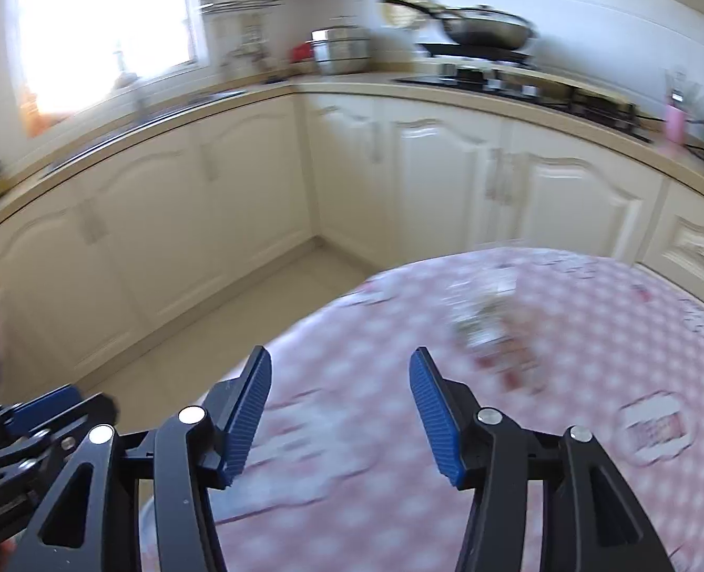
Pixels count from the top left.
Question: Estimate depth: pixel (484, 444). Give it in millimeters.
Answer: Roughly 71 mm.

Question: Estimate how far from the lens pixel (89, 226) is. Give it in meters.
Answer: Roughly 0.757 m.

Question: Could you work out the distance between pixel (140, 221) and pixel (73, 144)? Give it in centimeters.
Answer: Roughly 67.5 cm.

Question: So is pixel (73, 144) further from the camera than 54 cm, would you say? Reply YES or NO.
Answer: YES.

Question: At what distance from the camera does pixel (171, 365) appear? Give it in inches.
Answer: Roughly 42.5 in.

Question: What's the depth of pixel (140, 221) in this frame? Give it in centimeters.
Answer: Roughly 89.2 cm.

